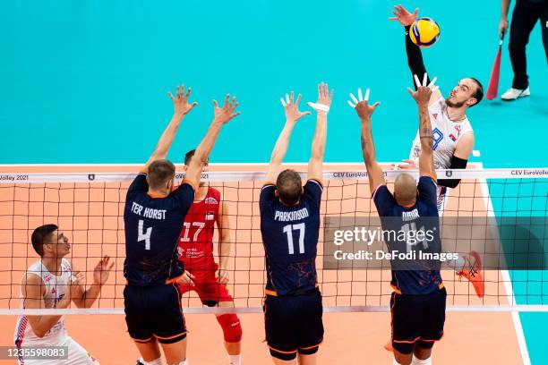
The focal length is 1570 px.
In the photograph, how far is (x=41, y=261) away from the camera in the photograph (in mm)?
15766

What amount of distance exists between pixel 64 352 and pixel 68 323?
380cm

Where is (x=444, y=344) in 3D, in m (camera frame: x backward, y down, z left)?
(-18.94, 1.96, -2.05)

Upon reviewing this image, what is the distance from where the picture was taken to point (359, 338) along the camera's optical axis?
63.2 feet

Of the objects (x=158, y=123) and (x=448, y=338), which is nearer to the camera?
(x=448, y=338)

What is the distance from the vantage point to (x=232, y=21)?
36406mm

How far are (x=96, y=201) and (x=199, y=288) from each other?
7.28 metres

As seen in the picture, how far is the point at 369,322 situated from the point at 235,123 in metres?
10.6

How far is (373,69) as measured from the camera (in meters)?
32.8

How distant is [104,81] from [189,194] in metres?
18.0

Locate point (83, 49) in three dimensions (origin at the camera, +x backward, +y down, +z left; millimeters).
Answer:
(-34719, -2933, 4197)

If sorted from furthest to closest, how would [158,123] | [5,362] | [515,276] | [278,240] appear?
[158,123] → [515,276] → [5,362] → [278,240]

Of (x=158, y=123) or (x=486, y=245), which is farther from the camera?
(x=158, y=123)

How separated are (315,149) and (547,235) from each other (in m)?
7.16

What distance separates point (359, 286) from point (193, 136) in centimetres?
866

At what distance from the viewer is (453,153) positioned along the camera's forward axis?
62.6 ft

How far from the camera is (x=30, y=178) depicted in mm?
16516

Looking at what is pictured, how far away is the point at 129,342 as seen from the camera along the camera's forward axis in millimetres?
19187

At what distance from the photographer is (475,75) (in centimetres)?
3187

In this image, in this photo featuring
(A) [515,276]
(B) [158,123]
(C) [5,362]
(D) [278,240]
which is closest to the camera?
(D) [278,240]

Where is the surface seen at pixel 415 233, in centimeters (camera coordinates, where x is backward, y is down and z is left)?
(-1512, 49, -136)

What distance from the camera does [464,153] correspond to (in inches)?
739

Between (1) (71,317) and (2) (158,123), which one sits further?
(2) (158,123)
